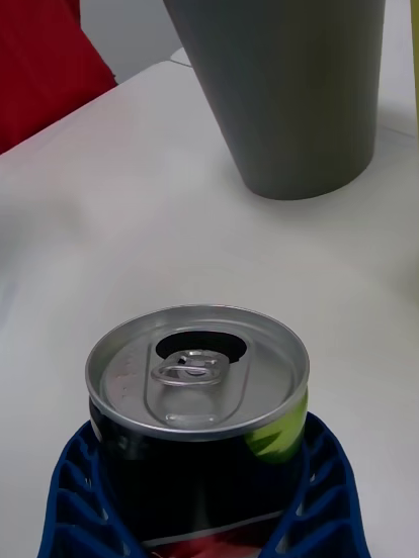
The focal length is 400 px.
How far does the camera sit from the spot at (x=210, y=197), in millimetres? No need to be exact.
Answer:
About 494 millimetres.
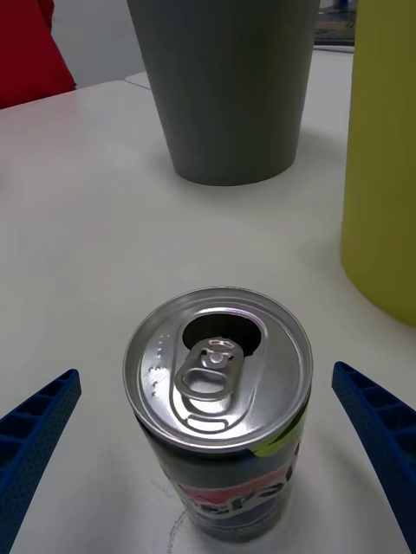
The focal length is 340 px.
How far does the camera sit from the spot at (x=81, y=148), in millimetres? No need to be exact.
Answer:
About 522 millimetres.
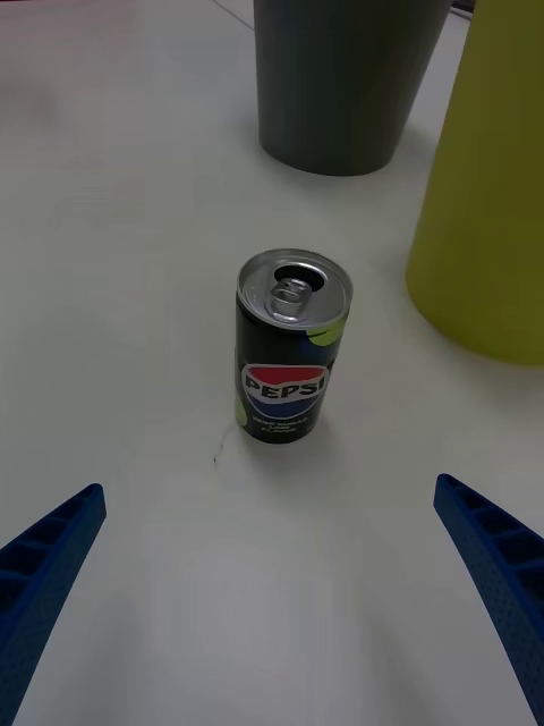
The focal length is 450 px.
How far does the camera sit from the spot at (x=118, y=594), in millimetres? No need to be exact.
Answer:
About 203 millimetres.
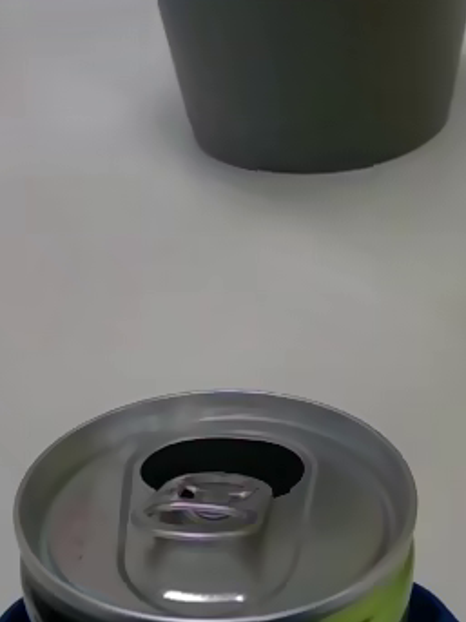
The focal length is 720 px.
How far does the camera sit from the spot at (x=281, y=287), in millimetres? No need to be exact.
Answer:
About 308 millimetres.
